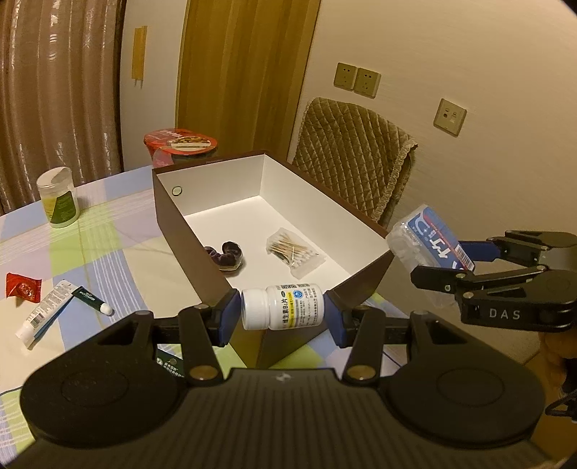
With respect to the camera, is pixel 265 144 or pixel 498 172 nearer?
pixel 498 172

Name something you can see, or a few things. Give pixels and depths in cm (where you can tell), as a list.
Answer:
- blue floss pick box (431, 240): 19.4 cm
- lidded jar (60, 197): 37.5 cm
- red packet (23, 287)
- small white pill bottle (282, 306): 14.1 cm
- tabletop (119, 231): 43.8 cm
- open brown box (188, 231): 31.0 cm

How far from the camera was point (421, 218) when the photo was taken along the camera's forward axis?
0.670 ft

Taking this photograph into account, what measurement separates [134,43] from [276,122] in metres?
0.662

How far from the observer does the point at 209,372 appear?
0.199 feet

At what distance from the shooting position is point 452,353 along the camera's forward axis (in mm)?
60

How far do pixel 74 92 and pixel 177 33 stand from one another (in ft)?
2.778

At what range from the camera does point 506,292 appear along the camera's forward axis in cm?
11.3

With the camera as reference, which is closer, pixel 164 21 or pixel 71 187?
pixel 71 187

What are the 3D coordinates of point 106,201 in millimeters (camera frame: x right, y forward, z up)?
(-386, 494, 63)

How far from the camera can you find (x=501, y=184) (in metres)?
0.559

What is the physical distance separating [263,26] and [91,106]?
99.1cm

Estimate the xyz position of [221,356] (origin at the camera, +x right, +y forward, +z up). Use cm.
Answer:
(-7.8, 30.4, -15.8)

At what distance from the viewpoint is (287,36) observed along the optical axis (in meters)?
0.732

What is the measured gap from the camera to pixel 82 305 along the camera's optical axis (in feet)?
0.998

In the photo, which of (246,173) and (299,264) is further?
(246,173)

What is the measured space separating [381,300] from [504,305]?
32.6 cm

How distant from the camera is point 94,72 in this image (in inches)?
35.93
